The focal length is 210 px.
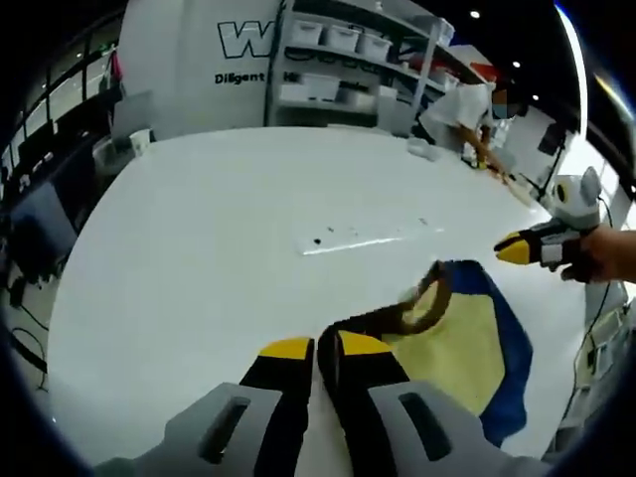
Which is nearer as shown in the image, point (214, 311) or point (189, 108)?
point (214, 311)

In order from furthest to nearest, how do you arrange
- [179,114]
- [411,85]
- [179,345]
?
[411,85], [179,114], [179,345]

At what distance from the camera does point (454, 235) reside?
1.246 feet

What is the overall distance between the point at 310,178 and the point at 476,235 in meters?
0.407

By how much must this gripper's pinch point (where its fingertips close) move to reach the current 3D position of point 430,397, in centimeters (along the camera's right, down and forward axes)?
(3.7, 0.0, -7.9)

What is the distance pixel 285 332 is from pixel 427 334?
0.495 feet

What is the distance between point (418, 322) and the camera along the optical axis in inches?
8.14

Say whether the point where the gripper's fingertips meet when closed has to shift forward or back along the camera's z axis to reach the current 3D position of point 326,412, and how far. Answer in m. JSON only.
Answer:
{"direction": "forward", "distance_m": 0.020}

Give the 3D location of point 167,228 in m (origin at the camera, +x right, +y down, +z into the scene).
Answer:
(-0.247, -0.016, 0.271)

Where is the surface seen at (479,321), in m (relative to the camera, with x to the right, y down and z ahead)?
(0.179, 0.094, 0.176)

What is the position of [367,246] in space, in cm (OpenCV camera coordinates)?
(6.8, 1.3, 31.2)

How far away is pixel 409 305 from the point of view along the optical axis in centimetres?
22.9

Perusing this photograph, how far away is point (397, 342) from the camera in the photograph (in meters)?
0.190

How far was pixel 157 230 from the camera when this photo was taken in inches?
10.41

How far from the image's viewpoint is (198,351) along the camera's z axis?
0.164m

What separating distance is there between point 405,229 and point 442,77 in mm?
2786

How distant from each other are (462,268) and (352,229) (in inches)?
7.40

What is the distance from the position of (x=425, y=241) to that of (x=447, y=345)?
0.696ft

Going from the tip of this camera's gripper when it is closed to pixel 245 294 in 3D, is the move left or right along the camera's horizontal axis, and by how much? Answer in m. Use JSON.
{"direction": "left", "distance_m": 0.084}

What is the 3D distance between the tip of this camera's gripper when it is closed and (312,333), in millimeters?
94

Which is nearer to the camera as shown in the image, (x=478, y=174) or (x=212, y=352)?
(x=212, y=352)

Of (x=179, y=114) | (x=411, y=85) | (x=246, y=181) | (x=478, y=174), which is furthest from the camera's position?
(x=411, y=85)

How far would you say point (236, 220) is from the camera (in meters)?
0.310

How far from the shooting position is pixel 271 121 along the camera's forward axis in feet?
6.505

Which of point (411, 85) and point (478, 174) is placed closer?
point (478, 174)

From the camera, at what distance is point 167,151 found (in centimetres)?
48.0

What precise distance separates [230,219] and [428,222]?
0.373 meters
